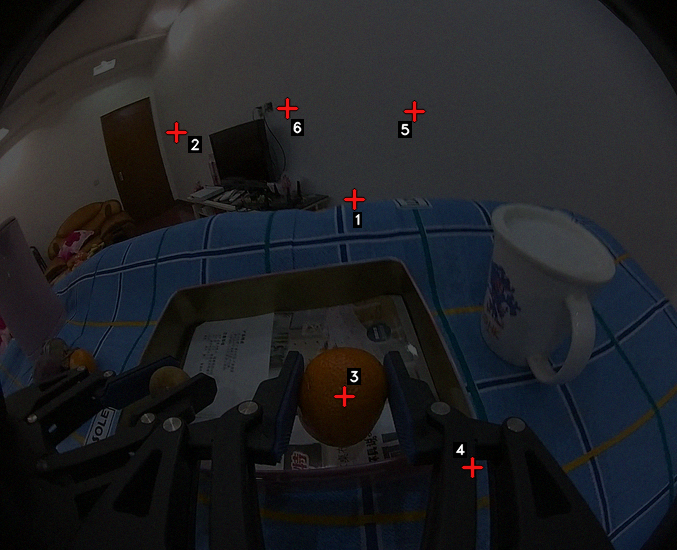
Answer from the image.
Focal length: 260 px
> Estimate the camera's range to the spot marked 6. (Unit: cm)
127.9
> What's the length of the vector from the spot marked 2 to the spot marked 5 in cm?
320.5
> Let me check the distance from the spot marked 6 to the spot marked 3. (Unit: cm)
168.9
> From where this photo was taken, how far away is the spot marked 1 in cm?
137.4
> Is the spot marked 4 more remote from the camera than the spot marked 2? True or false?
false
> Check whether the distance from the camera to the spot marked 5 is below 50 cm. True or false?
false
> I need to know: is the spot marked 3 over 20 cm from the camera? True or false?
false
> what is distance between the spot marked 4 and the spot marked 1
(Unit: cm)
143.6
